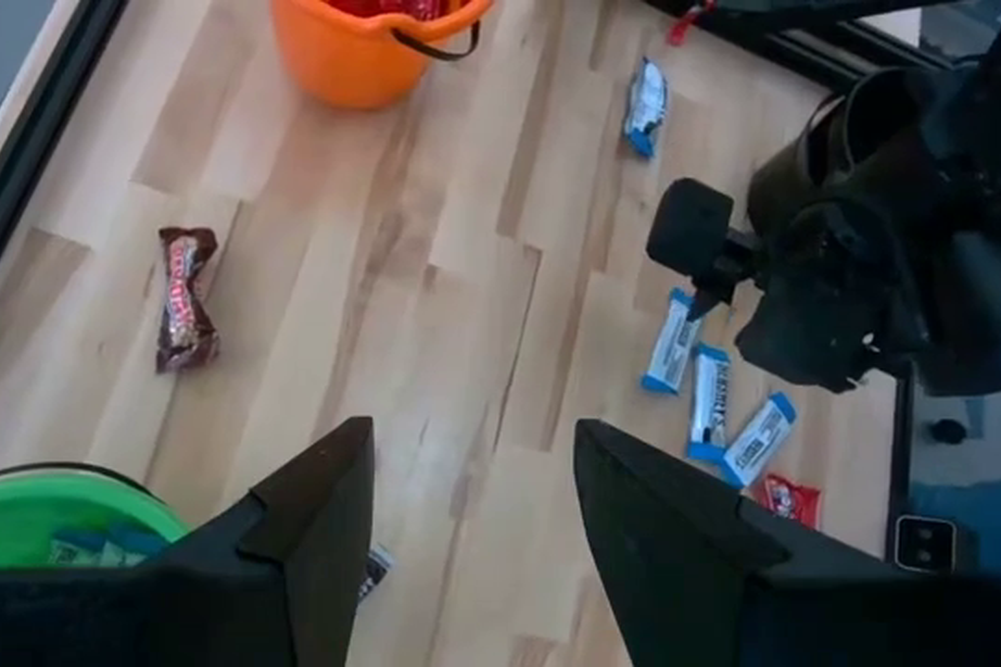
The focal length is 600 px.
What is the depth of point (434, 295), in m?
0.455
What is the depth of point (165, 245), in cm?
40.3
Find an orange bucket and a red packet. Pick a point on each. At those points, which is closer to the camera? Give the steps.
Orange bucket: at (356, 58), depth ≈ 38.2 cm
Red packet: at (790, 499), depth ≈ 47.9 cm
Depths: 38.2 < 47.9
Closer to the camera: orange bucket
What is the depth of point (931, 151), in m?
0.269
